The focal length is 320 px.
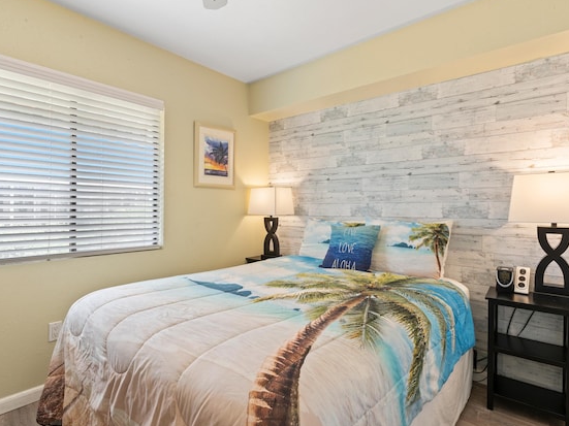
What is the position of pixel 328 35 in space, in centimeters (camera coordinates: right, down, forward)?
(36, -143, 261)

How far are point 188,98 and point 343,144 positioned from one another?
1547 mm

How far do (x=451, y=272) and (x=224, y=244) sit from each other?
211cm

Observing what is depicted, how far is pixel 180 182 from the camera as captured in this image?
116 inches

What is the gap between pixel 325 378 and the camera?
0.94 metres

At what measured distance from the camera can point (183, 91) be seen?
2.96 m

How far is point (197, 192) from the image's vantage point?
3.10 metres

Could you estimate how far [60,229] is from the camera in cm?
221

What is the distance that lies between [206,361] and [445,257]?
195cm

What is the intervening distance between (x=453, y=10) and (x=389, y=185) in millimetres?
1333

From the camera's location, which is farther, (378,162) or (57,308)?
(378,162)

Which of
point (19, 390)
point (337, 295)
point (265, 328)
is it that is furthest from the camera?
point (19, 390)

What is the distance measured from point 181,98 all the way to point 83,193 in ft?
3.99

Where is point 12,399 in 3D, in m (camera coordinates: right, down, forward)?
(-1.71, 1.17, 1.98)

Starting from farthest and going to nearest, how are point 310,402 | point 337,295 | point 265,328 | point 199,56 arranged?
point 199,56, point 337,295, point 265,328, point 310,402

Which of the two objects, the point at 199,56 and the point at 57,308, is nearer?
the point at 57,308

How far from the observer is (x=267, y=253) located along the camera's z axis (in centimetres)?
358

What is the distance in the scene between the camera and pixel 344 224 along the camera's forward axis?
8.81ft

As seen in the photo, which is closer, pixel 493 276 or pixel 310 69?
pixel 493 276

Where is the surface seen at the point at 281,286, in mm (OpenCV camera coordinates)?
(-19, 438, 1928)

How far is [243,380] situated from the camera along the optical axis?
0.91 meters

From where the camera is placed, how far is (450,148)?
257 cm

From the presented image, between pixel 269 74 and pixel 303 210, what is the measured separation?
1.47m
